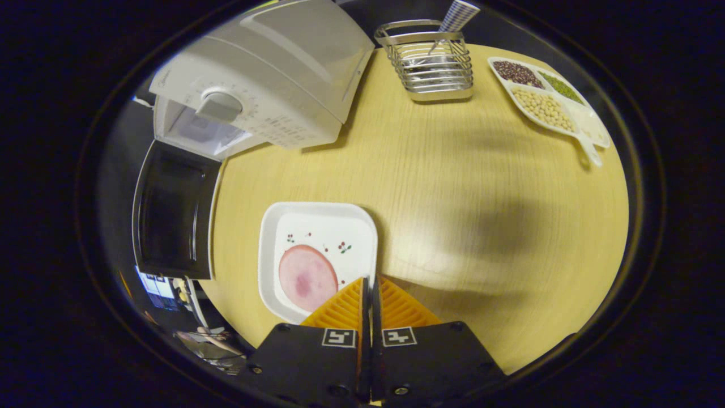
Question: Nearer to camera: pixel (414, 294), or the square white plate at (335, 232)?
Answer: Pixel (414, 294)

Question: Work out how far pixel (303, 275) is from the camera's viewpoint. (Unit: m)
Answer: 0.184 metres

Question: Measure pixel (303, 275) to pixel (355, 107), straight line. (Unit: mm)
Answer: 246 millimetres

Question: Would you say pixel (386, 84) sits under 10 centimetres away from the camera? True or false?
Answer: False

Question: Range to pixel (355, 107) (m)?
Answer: 0.211 metres

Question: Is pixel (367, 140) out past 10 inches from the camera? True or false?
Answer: False

